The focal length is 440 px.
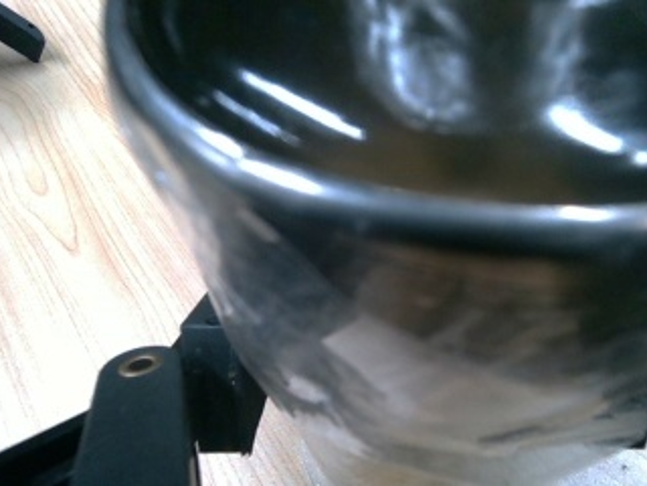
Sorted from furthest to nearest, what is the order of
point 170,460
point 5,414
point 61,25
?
point 61,25 > point 5,414 > point 170,460

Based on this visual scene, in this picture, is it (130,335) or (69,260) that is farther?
(69,260)

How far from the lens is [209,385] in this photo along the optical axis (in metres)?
0.074

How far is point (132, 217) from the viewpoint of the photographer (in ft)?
0.771

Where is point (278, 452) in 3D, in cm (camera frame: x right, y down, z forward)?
(-1.6, 7.7, 16.2)

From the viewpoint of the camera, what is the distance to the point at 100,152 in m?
0.266

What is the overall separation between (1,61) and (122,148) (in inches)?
5.72

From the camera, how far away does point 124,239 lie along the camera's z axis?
8.92 inches

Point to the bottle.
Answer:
(423,365)

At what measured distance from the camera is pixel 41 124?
11.22 inches

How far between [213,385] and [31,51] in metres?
0.340

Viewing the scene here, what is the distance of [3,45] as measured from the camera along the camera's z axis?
0.341m

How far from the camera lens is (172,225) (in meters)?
0.229

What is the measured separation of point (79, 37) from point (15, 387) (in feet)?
0.880

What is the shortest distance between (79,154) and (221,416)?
24.1 centimetres

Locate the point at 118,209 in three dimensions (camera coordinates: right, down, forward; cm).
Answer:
(-10.6, -1.7, 23.9)

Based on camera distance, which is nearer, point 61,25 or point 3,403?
point 3,403

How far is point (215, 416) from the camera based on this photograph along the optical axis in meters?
0.074
